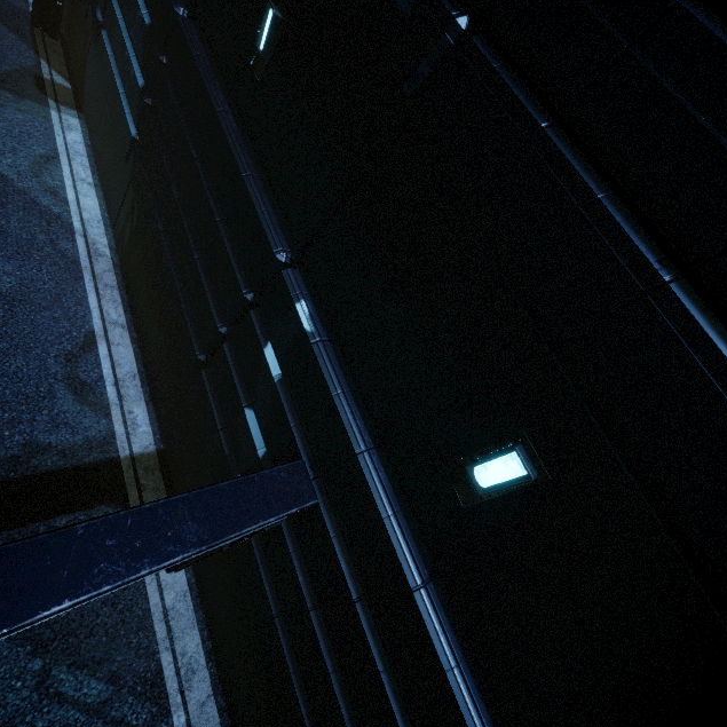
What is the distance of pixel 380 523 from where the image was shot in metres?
4.03

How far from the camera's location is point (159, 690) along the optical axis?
641cm

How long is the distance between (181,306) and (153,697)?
6.94 metres

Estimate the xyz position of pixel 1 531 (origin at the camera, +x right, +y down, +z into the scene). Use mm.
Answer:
(-6055, 2827, 6135)

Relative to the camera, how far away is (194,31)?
6841 mm

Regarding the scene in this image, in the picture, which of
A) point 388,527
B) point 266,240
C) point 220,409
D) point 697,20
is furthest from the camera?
point 220,409

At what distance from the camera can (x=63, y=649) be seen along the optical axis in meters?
5.92

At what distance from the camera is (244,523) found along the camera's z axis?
12.8 feet

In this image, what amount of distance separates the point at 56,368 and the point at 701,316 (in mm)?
10349

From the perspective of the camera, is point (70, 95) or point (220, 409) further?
point (70, 95)

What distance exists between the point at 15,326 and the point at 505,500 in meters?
9.93

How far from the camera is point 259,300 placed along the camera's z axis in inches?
213

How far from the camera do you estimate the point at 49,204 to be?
31.7 ft

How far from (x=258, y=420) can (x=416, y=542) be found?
3.00 metres

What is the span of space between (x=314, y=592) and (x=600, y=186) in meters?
5.50

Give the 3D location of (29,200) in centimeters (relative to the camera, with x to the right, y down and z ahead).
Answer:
(-851, -412, 936)

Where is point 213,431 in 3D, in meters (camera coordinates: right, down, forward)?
(-2.64, 1.20, 6.45)

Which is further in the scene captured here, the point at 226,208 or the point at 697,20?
the point at 226,208

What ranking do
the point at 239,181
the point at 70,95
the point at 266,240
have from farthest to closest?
the point at 70,95, the point at 239,181, the point at 266,240

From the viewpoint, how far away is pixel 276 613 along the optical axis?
5.42 meters

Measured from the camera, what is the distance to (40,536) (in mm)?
2834

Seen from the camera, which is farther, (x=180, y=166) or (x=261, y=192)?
(x=180, y=166)

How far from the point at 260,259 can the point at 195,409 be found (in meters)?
3.28
